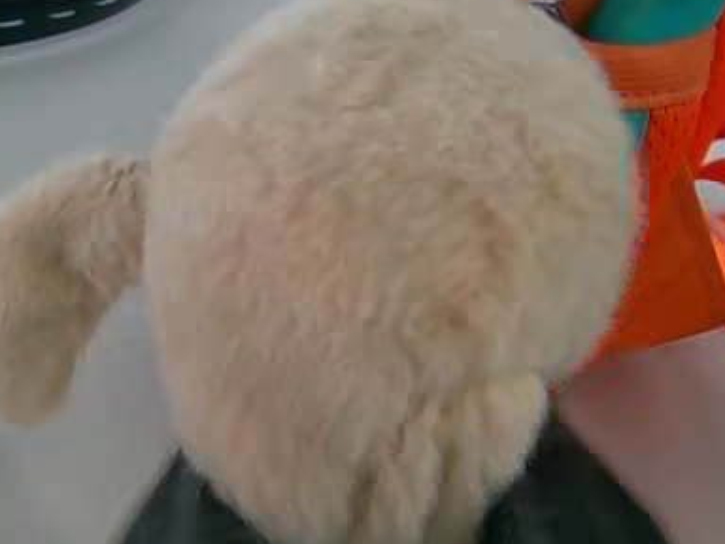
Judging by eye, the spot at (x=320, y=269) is 2.4 in from the camera.
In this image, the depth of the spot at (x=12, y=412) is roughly 3.5 in.
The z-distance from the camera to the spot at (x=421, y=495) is 2.4 in.
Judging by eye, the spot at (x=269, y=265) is 2.4 in from the camera.
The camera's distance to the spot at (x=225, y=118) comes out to 2.7 in.
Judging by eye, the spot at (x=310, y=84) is 2.6 in from the camera.
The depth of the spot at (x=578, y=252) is 2.7 in.
